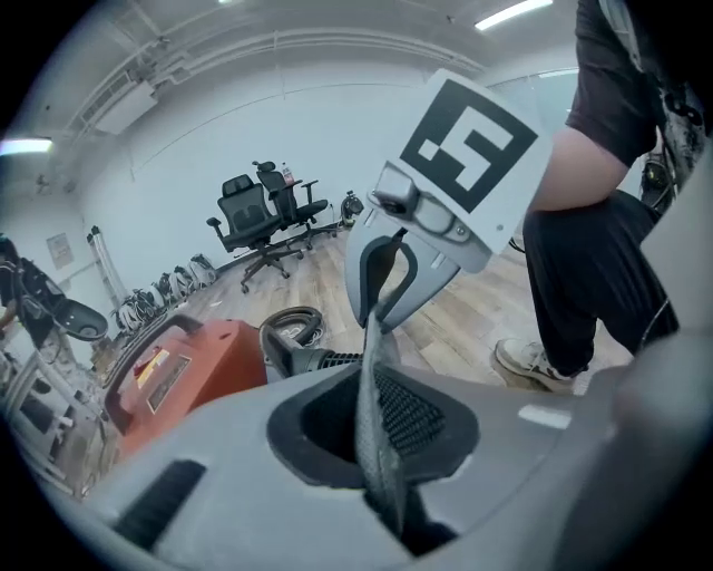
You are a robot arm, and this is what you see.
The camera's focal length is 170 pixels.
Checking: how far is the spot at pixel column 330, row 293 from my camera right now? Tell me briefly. Close to 965 millimeters.
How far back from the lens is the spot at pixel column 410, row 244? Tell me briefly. Approximately 132 millimeters.
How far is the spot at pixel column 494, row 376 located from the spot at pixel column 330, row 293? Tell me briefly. ~844 millimeters
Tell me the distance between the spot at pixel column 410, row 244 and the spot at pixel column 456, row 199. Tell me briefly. roughly 51 millimeters
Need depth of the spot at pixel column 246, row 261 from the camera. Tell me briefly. Around 2206 millimeters.
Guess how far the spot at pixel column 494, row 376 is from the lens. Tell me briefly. Estimated at 384 millimeters.
